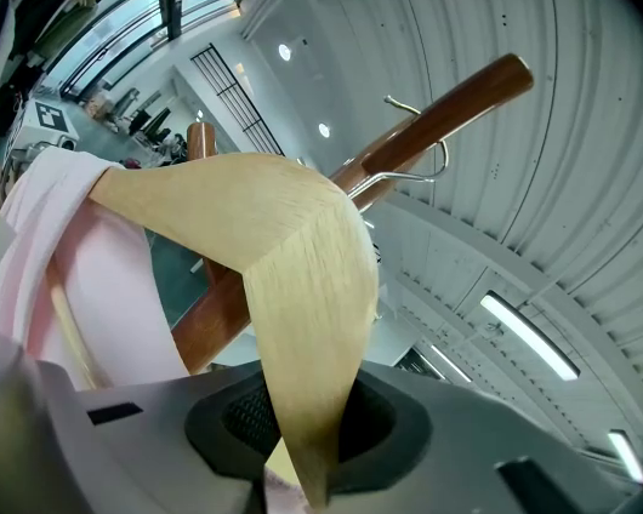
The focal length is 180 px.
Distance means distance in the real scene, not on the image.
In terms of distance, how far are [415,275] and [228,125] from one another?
22.428ft

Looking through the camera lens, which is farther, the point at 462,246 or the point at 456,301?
the point at 456,301

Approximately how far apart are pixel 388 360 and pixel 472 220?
18.411 ft

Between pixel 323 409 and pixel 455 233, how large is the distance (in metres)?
1.779

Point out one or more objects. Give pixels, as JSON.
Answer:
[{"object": "rack peg", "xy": [460, 98]}, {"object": "hanger", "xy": [289, 264]}]

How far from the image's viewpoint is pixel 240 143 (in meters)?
5.325

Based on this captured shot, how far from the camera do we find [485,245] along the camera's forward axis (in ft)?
3.996

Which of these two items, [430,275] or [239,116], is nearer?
[430,275]

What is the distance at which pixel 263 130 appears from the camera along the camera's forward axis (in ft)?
18.543

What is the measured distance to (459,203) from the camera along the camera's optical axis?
1.314 m

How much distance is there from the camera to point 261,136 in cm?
569.6

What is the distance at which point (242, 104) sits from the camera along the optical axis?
480.8cm

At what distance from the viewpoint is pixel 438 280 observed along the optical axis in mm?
2391

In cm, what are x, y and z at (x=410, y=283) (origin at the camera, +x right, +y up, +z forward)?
(158.9, -46.2, 307.9)

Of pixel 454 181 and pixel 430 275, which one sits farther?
pixel 430 275

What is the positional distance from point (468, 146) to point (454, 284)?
5.876 feet

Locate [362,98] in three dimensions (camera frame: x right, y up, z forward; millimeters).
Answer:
(317, 1199, 1124)

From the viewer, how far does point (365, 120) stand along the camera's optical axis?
1260mm
